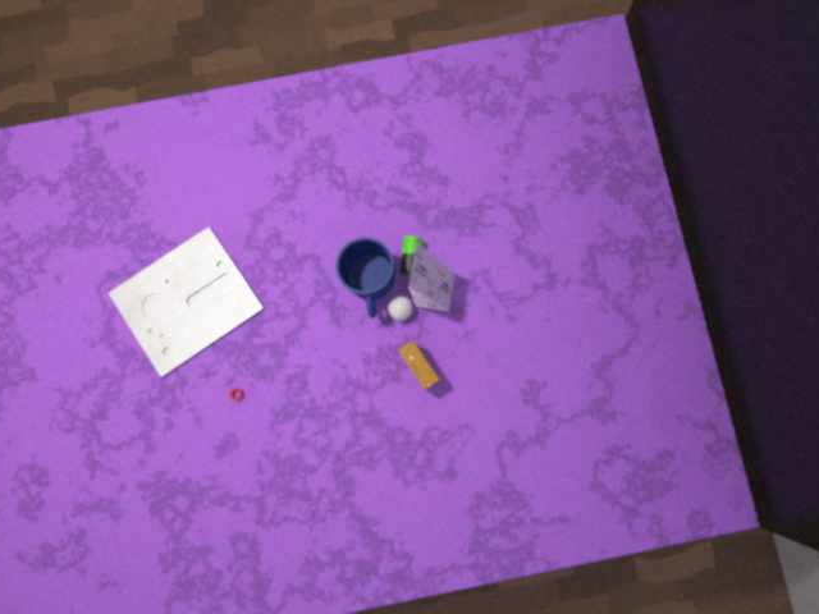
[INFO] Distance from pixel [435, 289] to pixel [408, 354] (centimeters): 11.0
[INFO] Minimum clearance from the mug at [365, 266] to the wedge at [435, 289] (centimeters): 3.7
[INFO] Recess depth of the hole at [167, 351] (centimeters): 0.5
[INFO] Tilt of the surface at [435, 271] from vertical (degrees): 18
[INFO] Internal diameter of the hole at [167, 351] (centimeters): 1.6
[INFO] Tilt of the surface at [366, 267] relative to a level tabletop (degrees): 0
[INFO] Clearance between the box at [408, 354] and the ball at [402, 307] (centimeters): 4.1
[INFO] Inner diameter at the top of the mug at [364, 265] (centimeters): 8.2
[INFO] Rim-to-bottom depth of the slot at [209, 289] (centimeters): 0.7
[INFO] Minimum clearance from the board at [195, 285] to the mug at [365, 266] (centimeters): 14.5
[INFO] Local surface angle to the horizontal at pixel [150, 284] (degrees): 0
